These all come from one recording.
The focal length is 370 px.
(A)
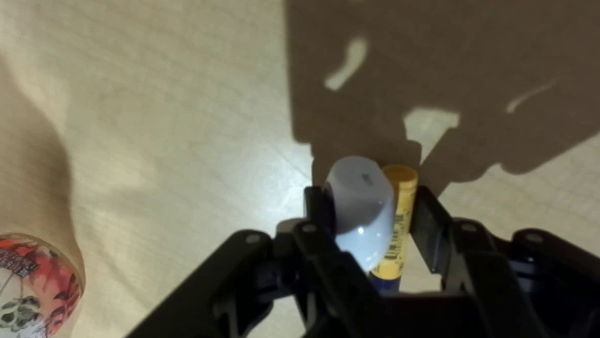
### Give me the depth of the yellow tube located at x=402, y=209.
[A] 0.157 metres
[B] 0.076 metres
[A]

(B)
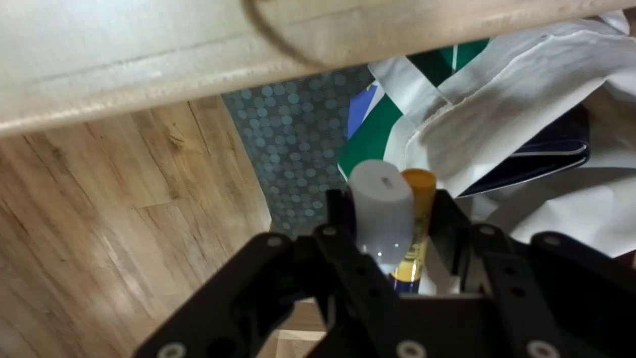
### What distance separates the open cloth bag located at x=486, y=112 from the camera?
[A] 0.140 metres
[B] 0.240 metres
[B]

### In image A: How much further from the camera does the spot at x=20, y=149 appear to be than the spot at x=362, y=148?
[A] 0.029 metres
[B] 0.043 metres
[A]

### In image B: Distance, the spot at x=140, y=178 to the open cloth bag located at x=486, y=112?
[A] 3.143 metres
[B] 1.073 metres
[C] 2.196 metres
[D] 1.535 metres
[B]

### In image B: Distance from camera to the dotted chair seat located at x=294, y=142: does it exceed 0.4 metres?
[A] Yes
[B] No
[A]

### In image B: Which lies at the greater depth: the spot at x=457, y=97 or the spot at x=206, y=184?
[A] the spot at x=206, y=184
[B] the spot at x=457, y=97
[A]

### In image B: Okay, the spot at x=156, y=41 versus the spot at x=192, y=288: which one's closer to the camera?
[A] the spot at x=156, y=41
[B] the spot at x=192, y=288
[A]

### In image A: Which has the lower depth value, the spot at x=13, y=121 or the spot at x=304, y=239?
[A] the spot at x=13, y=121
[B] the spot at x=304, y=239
[B]

